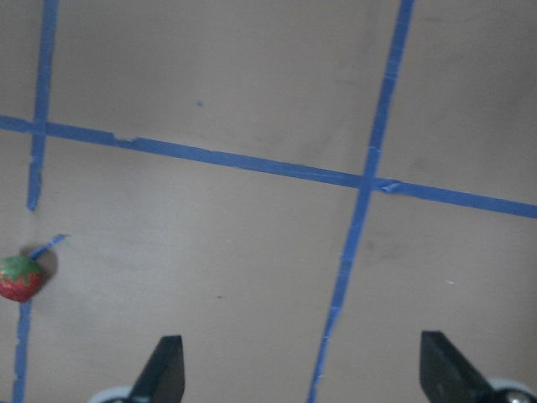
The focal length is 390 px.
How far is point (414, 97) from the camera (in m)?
0.283
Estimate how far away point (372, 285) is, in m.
0.308
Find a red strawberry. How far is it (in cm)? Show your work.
Position in the image: (21, 274)
Edge pixels: (21, 256), (21, 301)
Apparent span = 301 - 256 = 45 px
True span ≈ 3.3 cm
Depth = focal length · true span / apparent span = 390 · 3.3 / 45 = 28.6 cm
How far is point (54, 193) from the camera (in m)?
0.293
